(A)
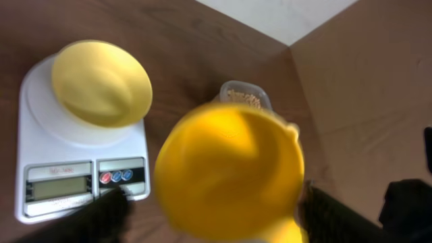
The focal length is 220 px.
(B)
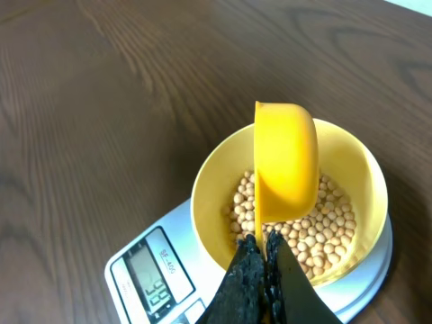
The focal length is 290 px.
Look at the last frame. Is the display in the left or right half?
Left

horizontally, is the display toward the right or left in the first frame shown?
Left

